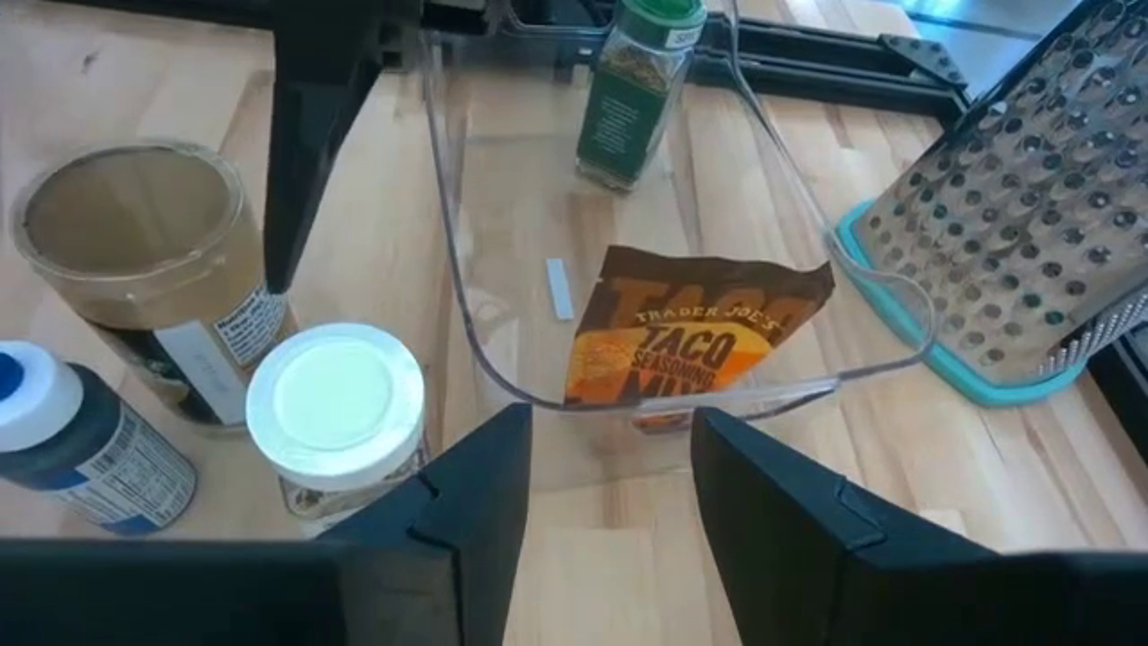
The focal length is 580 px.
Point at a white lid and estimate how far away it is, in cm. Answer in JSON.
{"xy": [336, 384], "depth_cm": 15.4}
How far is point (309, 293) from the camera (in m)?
0.291
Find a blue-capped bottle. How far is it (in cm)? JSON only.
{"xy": [85, 454], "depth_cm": 16.9}
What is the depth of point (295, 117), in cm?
13.9
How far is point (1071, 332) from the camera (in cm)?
28.5
